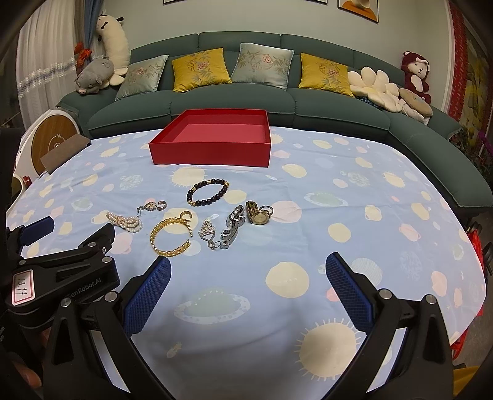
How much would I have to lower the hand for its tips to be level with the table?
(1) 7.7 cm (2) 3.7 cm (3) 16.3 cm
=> 1
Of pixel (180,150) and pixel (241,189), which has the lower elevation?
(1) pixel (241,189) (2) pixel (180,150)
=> 1
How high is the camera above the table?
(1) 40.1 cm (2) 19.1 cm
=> 2
